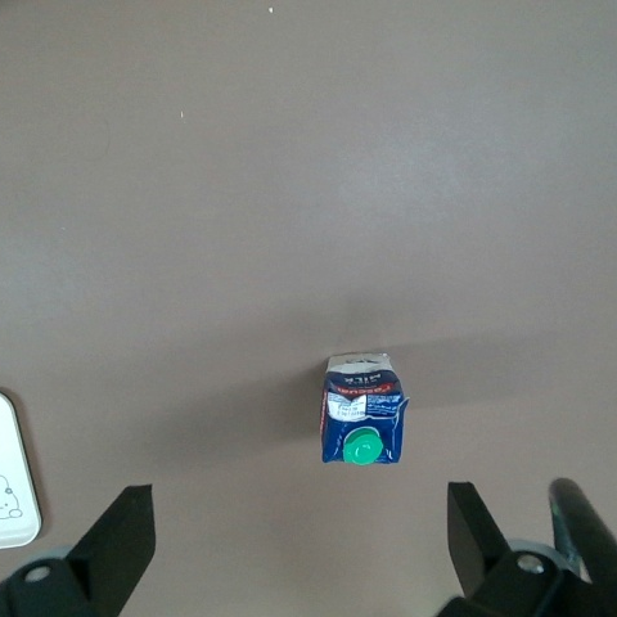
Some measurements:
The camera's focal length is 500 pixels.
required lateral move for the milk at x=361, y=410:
right
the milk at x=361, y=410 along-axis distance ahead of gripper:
0.250 m
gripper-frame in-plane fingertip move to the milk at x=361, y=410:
right by 0.037 m; down by 0.054 m
